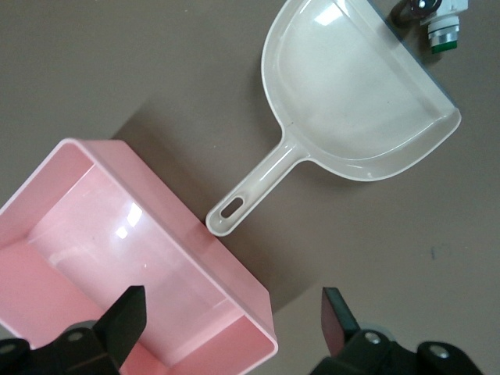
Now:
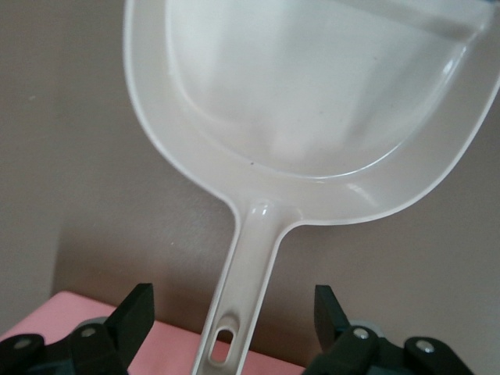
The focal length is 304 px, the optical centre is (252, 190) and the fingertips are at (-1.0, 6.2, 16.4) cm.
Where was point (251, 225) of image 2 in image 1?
[282, 152]
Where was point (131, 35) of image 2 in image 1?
[280, 18]
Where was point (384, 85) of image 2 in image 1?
[385, 119]
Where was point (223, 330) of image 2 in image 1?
[238, 198]
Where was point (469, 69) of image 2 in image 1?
[428, 134]
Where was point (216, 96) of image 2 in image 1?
[294, 73]
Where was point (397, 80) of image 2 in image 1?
[393, 120]
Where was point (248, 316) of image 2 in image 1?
[256, 200]
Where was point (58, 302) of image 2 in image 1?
[113, 145]
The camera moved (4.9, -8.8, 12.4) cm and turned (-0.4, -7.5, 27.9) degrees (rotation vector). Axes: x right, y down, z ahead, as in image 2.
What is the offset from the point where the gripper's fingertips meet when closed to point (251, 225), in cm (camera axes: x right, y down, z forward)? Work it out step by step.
In image 1: (282, 152)
Lens distortion: small
With the camera's turn undone = (282, 152) rotated by (0.4, 7.5, -27.9) degrees = (299, 130)
Shift in y = 130 - 225 = -95 px
Pixels from centre = 130 - 190 = -60 px
Depth = (focal length · move down - pixels from centre · move ahead) / shift = (304 · (-8.8) - (-60) · 12.4) / (-95) = (-2675.2 - (-744)) / (-95) = -1931.2 / (-95) = 20.3 cm
Right of the camera = (x - centre x) · depth / focal length = (251 - 252) · 20.3 / 304 = -0.1 cm
Down from the camera = (y - centre y) · depth / focal length = (225 - 190) · 20.3 / 304 = 2.3 cm
Offset = (right, down, depth) - fingertips = (-0.1, 2.3, 20.3) - (-1.0, 6.2, 16.4) = (0.9, -3.9, 3.9) cm
If I closed now, would that point be between the fingertips? no
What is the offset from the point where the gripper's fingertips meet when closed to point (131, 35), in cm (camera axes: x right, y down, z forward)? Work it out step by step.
In image 1: (280, 18)
Lens distortion: small
With the camera's turn undone = (280, 18) rotated by (0.4, 7.5, -27.9) degrees = (234, 12)
Shift in x = 234 - 131 = 103 px
Pixels from centre = 234 - 252 = -18 px
Depth = (focal length · move right - pixels from centre · move ahead) / shift = (304 · 4.9 - (-18) · 12.4) / 103 = (1489.6 - (-223.2)) / 103 = 1712.8 / 103 = 16.6 cm
Right of the camera ≈ -6.7 cm
Down from the camera ≈ -8.6 cm
Offset = (right, down, depth) - fingertips = (-6.7, -8.6, 16.6) - (-1.0, 6.2, 16.4) = (-5.7, -14.8, 0.2) cm
If I closed now, would that point be between the fingertips? no
